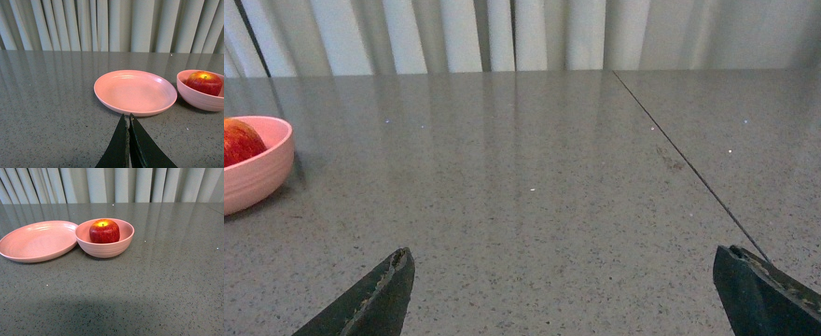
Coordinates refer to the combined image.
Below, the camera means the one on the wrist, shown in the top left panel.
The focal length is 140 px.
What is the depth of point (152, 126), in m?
0.261
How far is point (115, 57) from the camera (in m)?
0.635
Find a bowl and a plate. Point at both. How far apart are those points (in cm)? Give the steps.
Bowl: pixel (200, 98), depth ≈ 26.9 cm
Plate: pixel (134, 91), depth ≈ 36.4 cm
Difference in the image plane ≈ 11.3 cm
Depth difference = 36.4 - 26.9 = 9.5 cm
Distance = sqrt(difference in the image plane^2 + depth difference^2) = sqrt(11.3^2 + 9.5^2) = 14.8 cm
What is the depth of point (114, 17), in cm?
62.4
